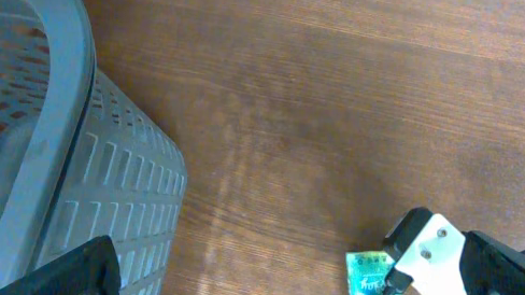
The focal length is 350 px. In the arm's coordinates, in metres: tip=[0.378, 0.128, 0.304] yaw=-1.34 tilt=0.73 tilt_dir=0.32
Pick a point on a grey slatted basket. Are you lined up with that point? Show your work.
Grey slatted basket: at (45, 122)
Spot straight below the gripper: (314, 234)
Gap right in the image: about -0.109 m
Gap up in the image: about 0.050 m
Image right, in the arm's axes = (cos(yaw), sin(yaw)) = (cos(-1.34), sin(-1.34)) = (0.229, -0.973)
Image up, in the arm's axes = (-sin(yaw), cos(yaw)) = (0.973, 0.229)
Move = gap right * image right + gap up * image up = -0.109 * (0.229, -0.973) + 0.050 * (0.973, 0.229) = (0.024, 0.118) m
Goal = tip + move = (0.378, 0.128) + (0.024, 0.118) = (0.402, 0.246) m
Length of the move = sqrt(0.024^2 + 0.118^2) = 0.120 m
Lined up (within 0.02 m)? 0.120 >= 0.02, so no
